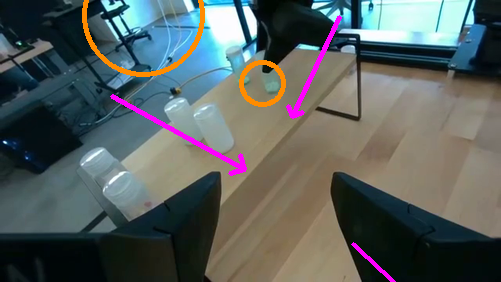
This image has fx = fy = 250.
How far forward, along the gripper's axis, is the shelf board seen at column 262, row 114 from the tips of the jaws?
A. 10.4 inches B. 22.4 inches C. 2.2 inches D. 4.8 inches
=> A. 10.4 inches
